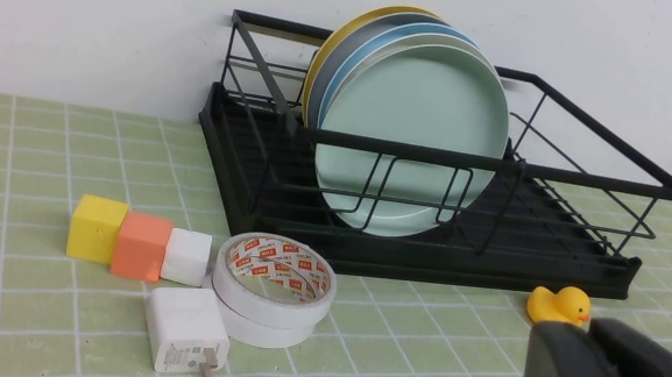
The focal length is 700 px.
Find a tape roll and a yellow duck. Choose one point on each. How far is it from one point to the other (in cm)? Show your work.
Tape roll: at (256, 263), depth ≈ 57.0 cm
Yellow duck: at (570, 306), depth ≈ 61.6 cm
Gap across the image ≈ 27.3 cm
Depth gap = 61.6 − 57.0 = 4.6 cm
Straight-line distance = √(gap across the image² + depth gap²) = √(27.3² + 4.6²) = 27.7 cm
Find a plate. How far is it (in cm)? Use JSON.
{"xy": [430, 94], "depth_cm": 67.5}
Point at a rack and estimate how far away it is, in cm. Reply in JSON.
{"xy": [520, 237], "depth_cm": 74.8}
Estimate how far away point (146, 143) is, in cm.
73.4
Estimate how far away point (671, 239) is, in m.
0.910
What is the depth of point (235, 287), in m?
0.502
